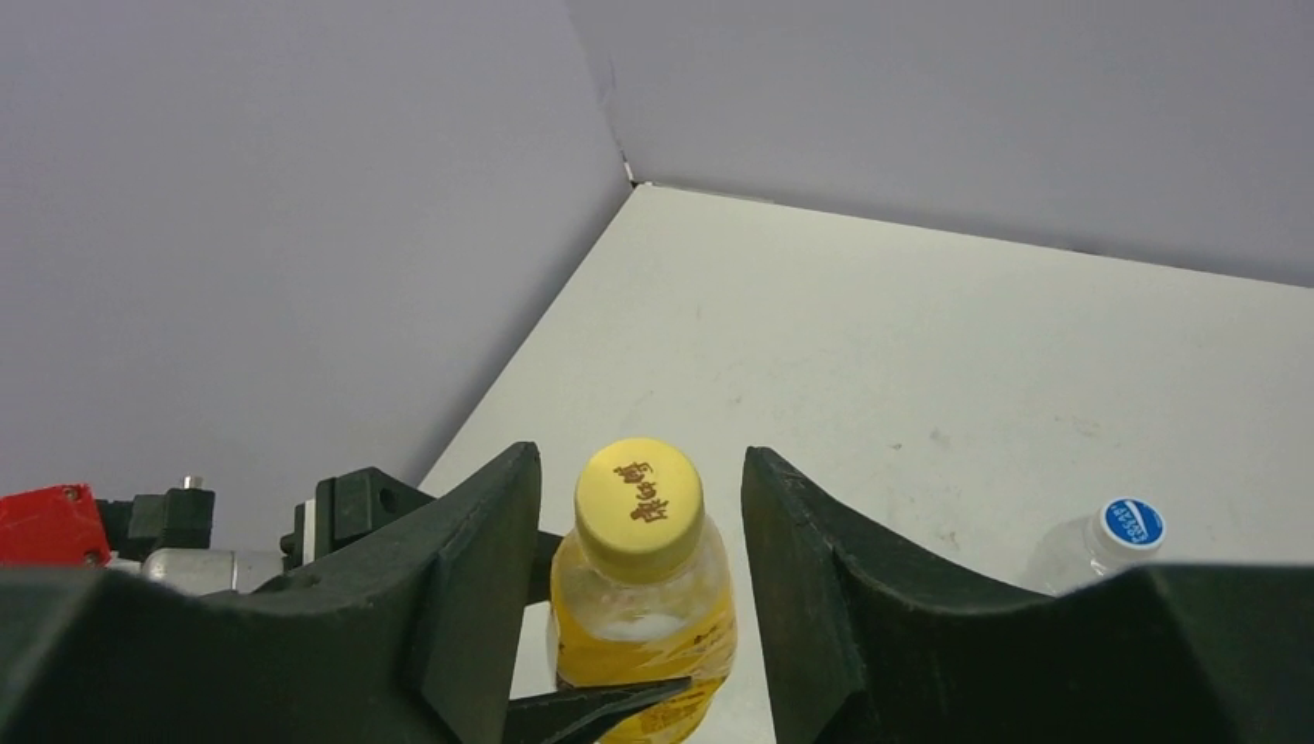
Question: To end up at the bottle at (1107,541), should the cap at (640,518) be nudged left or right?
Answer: Right.

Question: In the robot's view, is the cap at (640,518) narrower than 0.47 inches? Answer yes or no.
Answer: No.

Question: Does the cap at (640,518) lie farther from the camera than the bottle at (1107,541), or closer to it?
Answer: Closer.

